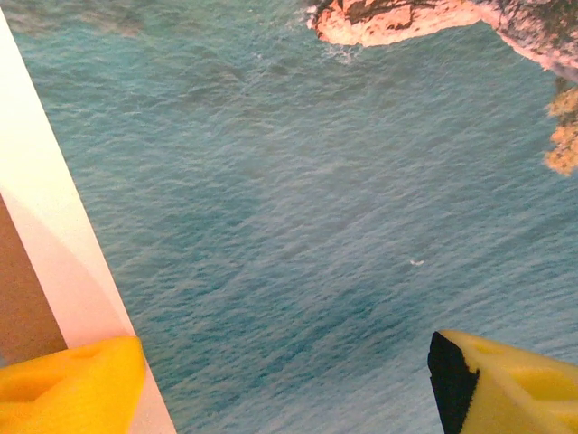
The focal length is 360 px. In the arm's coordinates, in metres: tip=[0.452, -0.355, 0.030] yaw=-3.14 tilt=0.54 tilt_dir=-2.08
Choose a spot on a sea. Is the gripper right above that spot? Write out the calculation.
Sea: pixel (305, 203)
Going straight down, the gripper lands at: (281, 340)
Error right in the picture ≈ 0.007 m
Error up in the picture ≈ 0.039 m
Picture right, in the arm's axes = (cos(yaw), sin(yaw)) = (cos(-3.14), sin(-3.14)) = (-1.000, -0.002)
Picture up, in the arm's axes = (-sin(yaw), cos(yaw)) = (0.002, -1.000)
Move = error right × picture right + error up × picture up = 0.007 × (-1.000, -0.002) + 0.039 × (0.002, -1.000) = (-0.007, -0.039) m
Goal = tip + move = (0.452, -0.355) + (-0.007, -0.039) = (0.445, -0.394) m
Distance to move = √((-0.007)² + (-0.039)²) = 0.040 m
Lined up (within 0.02 m)? 0.040 ≥ 0.02, so no
